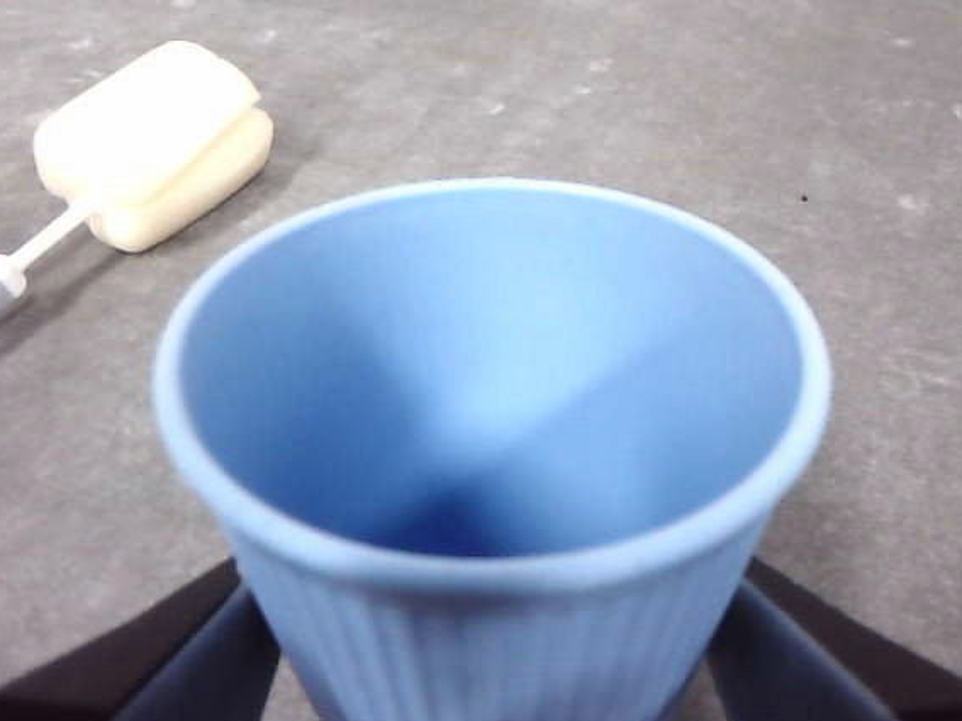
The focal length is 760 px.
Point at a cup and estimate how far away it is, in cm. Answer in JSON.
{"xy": [499, 426], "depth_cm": 13.3}
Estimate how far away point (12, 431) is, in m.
0.231
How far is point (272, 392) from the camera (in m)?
0.104
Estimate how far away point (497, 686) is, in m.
0.071
